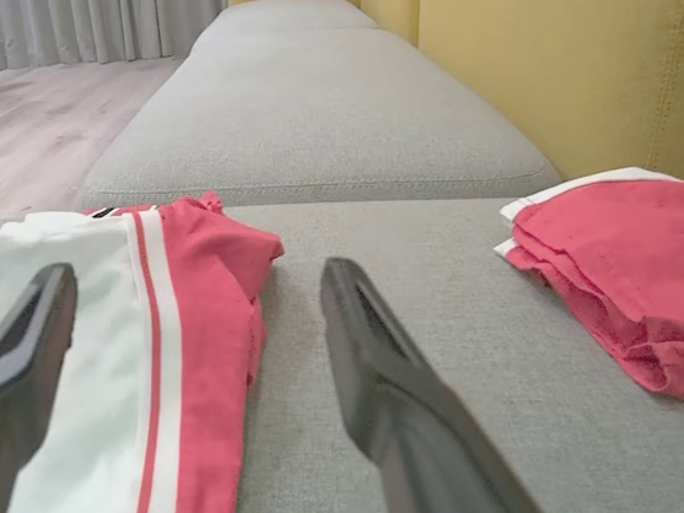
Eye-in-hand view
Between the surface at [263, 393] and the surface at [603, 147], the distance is 54 cm.
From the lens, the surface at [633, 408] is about 29 cm away.
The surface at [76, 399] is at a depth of 22 cm.
